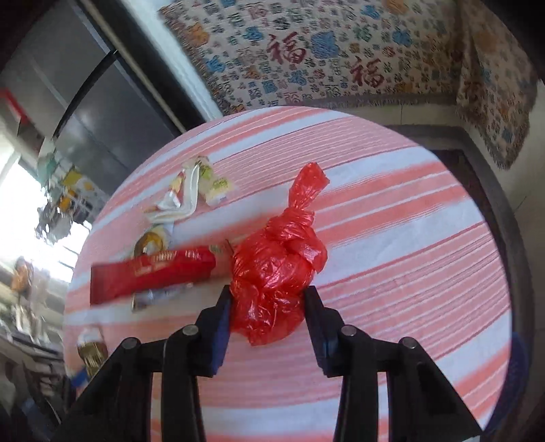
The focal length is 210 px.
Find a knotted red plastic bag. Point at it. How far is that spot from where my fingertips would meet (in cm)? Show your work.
Where the fingertips would meet: pixel (269, 291), depth ≈ 12.9 cm
Knotted red plastic bag: pixel (277, 261), depth ≈ 12.0 cm
Forward = object depth − fingertip depth = 12.0 − 12.9 = -0.9 cm
Right of the fingertips ≈ 0.4 cm
Down from the fingertips ≈ -2.1 cm
Total distance = √(forward² + right² + down²) = √((-0.9)² + 0.4² + (-2.1)²) = 2.3 cm
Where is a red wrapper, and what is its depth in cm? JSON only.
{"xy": [167, 267], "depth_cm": 13.9}
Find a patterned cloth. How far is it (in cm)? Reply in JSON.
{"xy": [333, 63], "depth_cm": 45.2}
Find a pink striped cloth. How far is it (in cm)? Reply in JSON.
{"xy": [415, 263], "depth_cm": 12.9}
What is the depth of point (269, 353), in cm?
13.6
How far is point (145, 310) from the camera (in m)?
0.190
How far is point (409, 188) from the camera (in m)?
0.156
